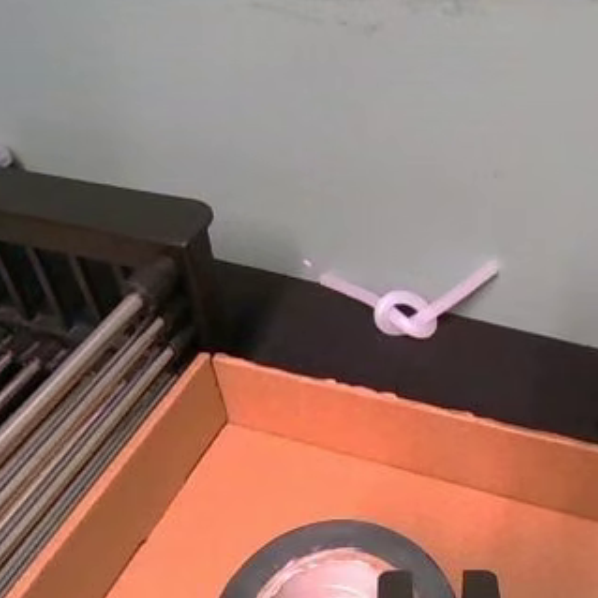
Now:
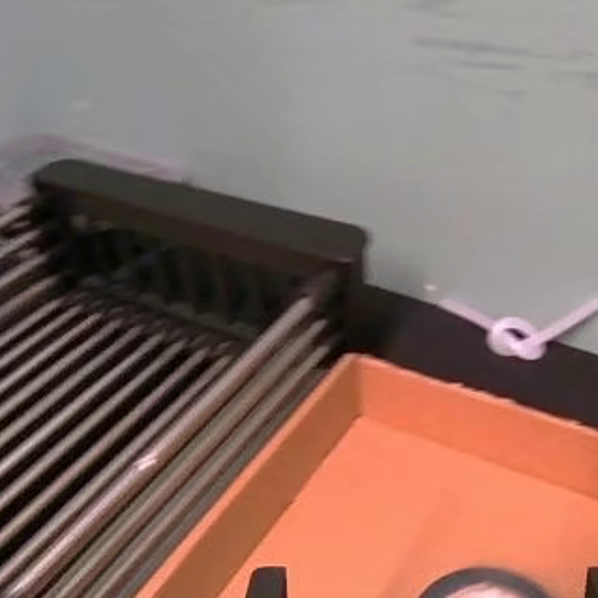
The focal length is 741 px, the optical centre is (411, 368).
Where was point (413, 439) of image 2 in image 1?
[290, 445]
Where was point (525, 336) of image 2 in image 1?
[415, 311]
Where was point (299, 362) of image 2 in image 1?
[140, 369]
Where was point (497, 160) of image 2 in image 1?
[361, 110]
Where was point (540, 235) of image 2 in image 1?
[420, 195]
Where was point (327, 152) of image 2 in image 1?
[167, 114]
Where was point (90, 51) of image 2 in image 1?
out of view
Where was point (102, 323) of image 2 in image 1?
out of view
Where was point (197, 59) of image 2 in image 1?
out of view
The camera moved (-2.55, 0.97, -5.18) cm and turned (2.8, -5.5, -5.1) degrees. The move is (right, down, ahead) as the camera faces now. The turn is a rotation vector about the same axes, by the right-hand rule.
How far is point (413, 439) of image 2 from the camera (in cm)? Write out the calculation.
In image 1: (290, 445)
Lens distortion: small
With the camera's turn undone = (290, 445) rotated by (-2.8, 5.5, 5.1) degrees = (354, 473)
Shift in x = 354 − 413 = -59 px
Pixels from centre = 354 − 411 = -57 px
Depth = (focal length × move right − pixels from centre × move ahead) ÷ shift = (741 × (-2.55) − (-57) × (-5.18)) ÷ (-59) = (-1889.55 − 295.26) ÷ (-59) = -2184.81 ÷ (-59) = 37.0 cm
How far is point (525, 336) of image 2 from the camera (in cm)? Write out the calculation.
In image 1: (415, 311)
Lens distortion: small
With the camera's turn undone = (415, 311) rotated by (-2.8, 5.5, 5.1) degrees = (490, 351)
Shift in x = 490 − 525 = -35 px
Pixels from centre = 490 − 411 = 79 px
Depth = (focal length × move right − pixels from centre × move ahead) ÷ shift = (741 × (-2.55) − 79 × (-5.18)) ÷ (-35) = (-1889.55 − (-409.22)) ÷ (-35) = -1480.33 ÷ (-35) = 42.3 cm
